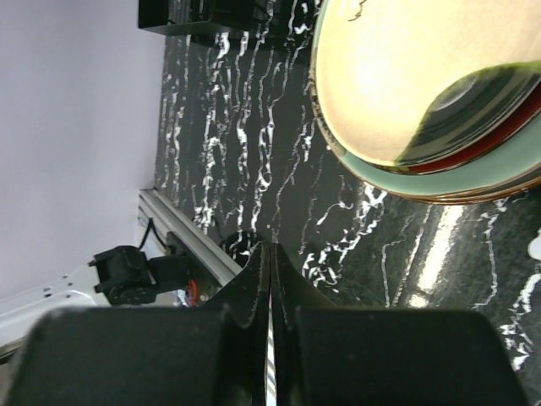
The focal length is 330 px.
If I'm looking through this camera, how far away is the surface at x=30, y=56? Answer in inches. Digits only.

23.3

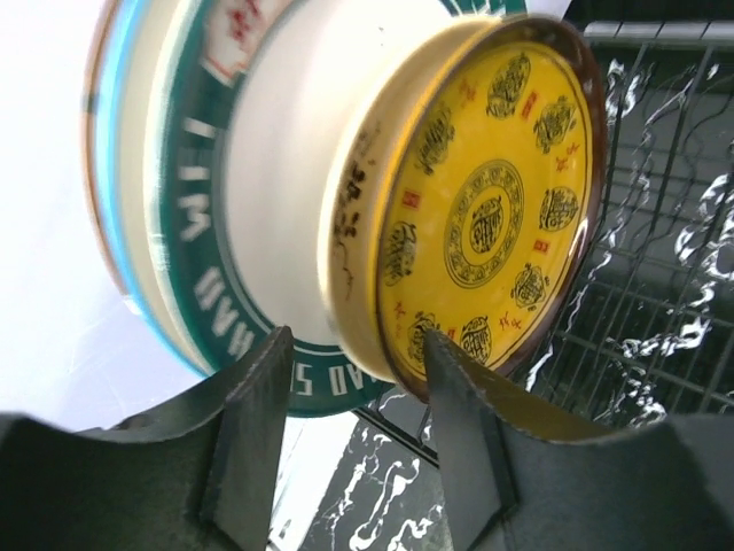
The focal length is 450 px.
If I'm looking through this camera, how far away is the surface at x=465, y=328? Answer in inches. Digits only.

8.0

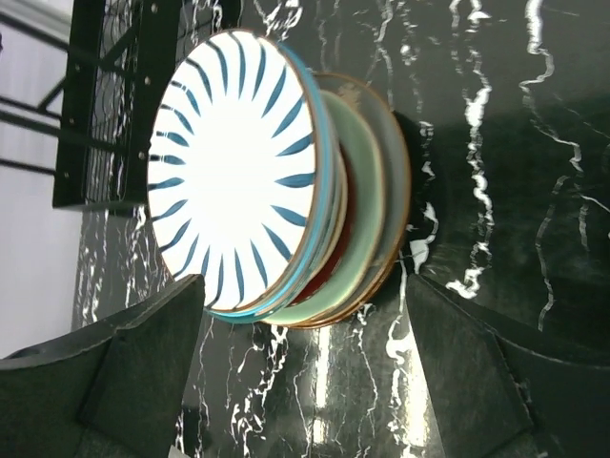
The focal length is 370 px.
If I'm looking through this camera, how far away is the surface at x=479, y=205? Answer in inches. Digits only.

10.1

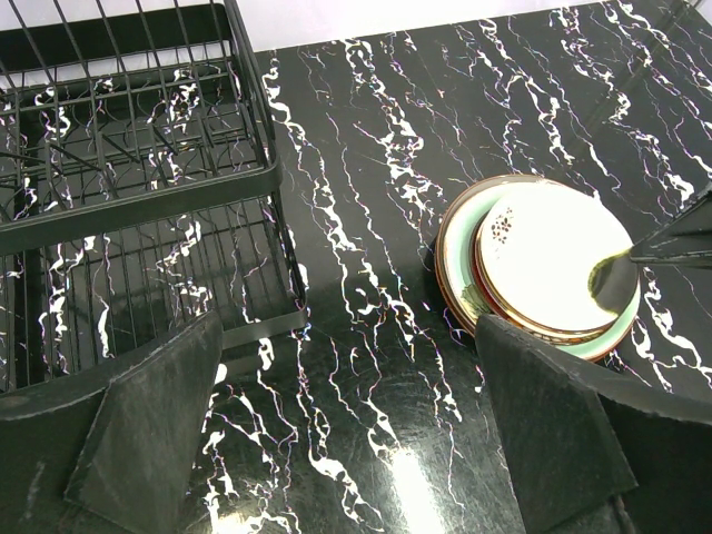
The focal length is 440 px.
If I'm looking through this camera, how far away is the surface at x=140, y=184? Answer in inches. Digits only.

19.2

